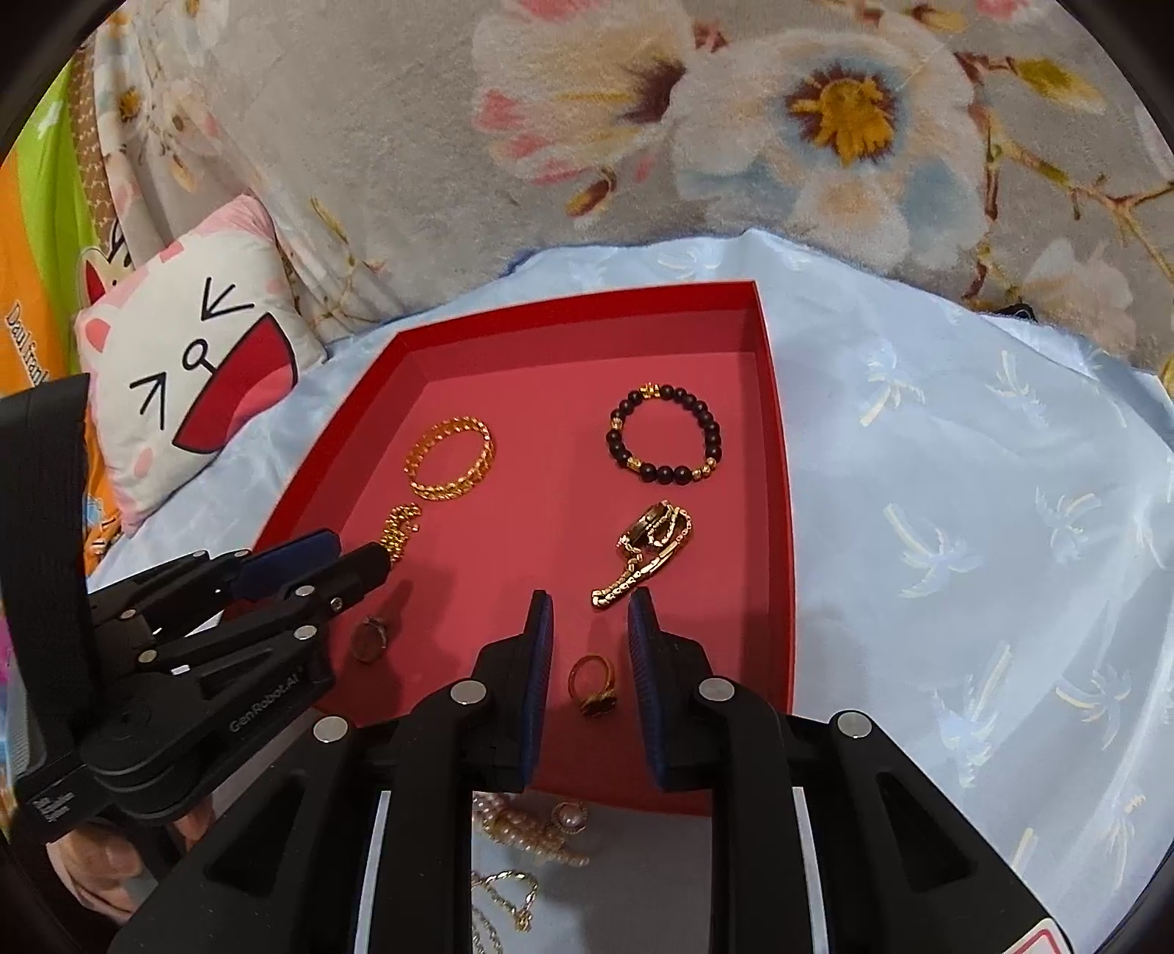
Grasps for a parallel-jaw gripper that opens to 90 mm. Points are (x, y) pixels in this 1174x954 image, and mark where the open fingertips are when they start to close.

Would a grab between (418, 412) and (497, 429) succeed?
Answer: No

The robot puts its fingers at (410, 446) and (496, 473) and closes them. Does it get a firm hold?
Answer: Yes

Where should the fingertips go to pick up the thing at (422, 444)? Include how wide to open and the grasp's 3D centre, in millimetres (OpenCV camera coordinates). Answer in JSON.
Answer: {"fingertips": [[447, 413], [464, 509]], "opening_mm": 89, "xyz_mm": [-80, -22, 259]}

